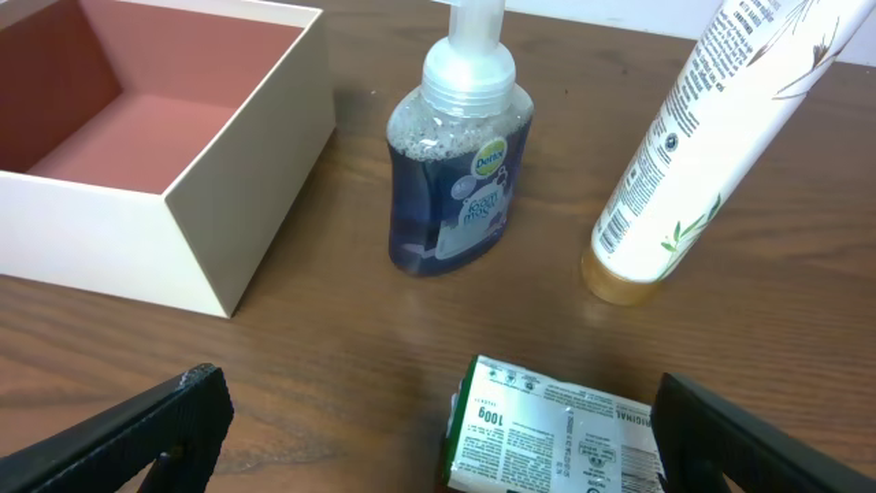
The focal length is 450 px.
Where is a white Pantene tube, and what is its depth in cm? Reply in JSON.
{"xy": [771, 43], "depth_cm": 14.8}
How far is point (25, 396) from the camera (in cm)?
21.0
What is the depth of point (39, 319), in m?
0.24
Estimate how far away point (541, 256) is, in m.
0.29
